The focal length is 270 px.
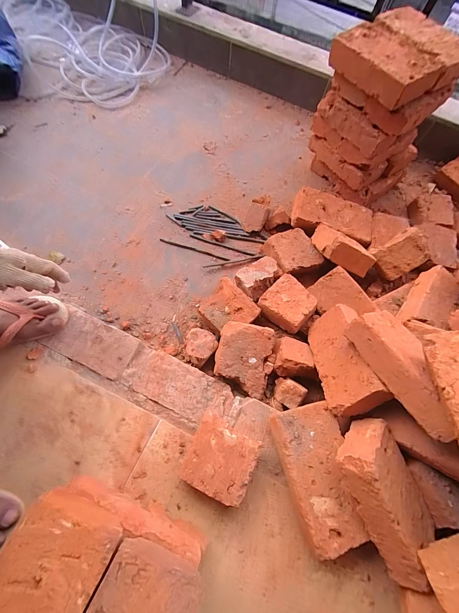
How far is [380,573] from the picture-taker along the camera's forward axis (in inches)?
16.28

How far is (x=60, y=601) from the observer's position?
0.266 meters

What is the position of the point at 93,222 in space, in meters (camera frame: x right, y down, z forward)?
(-0.339, -0.209, 0.668)

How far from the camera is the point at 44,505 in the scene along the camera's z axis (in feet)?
0.971

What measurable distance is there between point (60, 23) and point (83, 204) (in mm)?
646

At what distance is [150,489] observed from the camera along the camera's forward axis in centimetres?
43.8

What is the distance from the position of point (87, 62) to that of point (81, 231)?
0.552m

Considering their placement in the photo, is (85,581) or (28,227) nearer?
(85,581)

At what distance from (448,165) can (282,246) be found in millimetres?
597

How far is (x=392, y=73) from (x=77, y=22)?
956mm

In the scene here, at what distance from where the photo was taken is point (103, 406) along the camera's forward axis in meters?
0.477

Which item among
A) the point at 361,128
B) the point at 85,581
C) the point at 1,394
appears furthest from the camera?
the point at 361,128

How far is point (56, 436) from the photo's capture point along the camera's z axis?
453 mm

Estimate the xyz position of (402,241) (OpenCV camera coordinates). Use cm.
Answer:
(38.4, -14.4, 60.0)

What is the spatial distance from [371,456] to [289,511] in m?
0.179

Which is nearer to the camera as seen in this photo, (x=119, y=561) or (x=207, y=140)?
(x=119, y=561)

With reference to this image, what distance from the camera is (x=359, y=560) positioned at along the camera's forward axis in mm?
417

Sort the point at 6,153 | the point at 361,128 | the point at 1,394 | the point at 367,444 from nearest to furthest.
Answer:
the point at 367,444, the point at 1,394, the point at 361,128, the point at 6,153

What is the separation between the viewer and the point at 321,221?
66.8cm

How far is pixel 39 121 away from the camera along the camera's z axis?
728 mm

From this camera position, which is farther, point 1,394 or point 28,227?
point 28,227

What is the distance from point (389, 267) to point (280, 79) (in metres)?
0.673

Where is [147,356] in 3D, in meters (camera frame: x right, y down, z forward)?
(-0.160, 0.097, 0.524)
